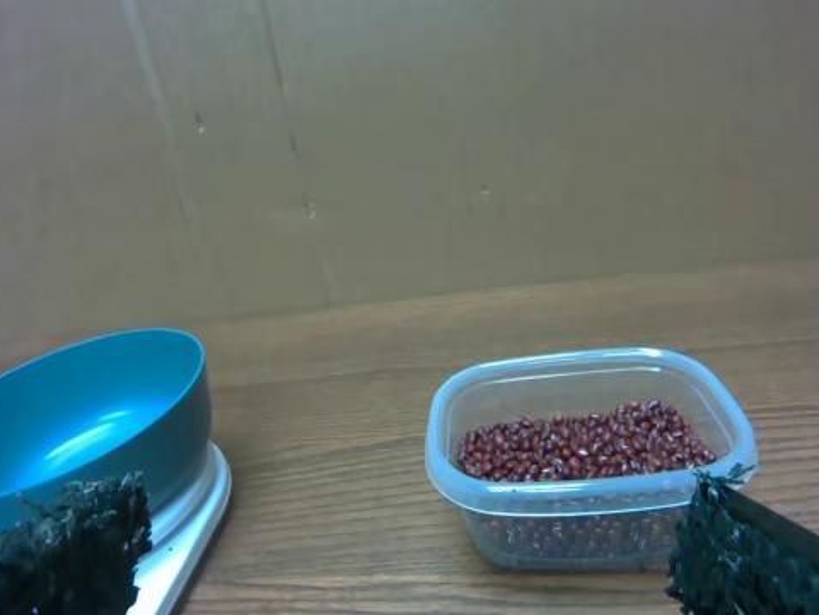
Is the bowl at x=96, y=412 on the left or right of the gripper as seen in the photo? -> Left.
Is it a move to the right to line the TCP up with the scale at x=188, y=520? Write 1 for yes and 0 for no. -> 0
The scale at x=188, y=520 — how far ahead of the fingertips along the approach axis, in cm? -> 17.5 centimeters.
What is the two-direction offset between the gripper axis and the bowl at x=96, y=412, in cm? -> Left: 23.9 centimeters, down: 16.7 centimeters.
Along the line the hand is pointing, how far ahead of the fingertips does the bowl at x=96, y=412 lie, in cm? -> 25.9 centimeters.
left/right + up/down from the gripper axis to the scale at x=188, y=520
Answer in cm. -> Left: 14.1 centimeters, down: 18.5 centimeters.
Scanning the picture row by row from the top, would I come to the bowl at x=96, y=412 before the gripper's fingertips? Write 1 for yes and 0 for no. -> 1.
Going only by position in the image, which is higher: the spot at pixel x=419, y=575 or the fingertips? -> The fingertips.
